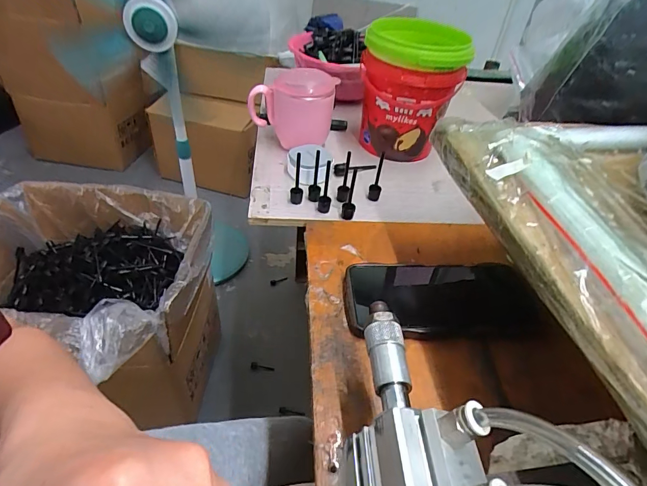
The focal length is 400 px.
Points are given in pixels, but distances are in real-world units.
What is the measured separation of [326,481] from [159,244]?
2.503ft

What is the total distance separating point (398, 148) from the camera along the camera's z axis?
0.544 metres

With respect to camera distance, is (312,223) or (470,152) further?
(312,223)

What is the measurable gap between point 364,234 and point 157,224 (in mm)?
653

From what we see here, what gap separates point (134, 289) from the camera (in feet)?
2.735

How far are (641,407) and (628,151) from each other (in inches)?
9.49

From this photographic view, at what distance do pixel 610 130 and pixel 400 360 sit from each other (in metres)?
0.256

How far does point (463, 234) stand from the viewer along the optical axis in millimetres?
440

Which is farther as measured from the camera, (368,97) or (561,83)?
(368,97)

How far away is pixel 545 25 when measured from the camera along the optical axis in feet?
2.041

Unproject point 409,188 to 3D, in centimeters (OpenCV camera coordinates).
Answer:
(11.1, -7.0, 51.3)

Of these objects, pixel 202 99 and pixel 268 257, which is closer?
pixel 268 257

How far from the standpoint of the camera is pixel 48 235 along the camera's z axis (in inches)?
37.59

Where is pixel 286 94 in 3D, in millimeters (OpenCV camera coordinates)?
(-45, -184, 491)

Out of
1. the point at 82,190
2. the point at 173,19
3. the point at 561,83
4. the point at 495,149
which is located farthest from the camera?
the point at 82,190

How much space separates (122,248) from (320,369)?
2.413 ft

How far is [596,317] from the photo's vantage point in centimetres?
18.4

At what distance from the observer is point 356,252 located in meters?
0.404

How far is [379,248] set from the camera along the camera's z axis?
41.6 cm

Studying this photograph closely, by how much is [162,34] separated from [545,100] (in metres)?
0.775

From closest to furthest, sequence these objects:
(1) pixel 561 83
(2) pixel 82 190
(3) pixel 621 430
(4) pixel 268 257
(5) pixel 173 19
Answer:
(3) pixel 621 430
(1) pixel 561 83
(5) pixel 173 19
(2) pixel 82 190
(4) pixel 268 257

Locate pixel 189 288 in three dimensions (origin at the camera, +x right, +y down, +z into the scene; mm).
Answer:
(-235, 80, 696)

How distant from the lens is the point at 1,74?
150.4cm
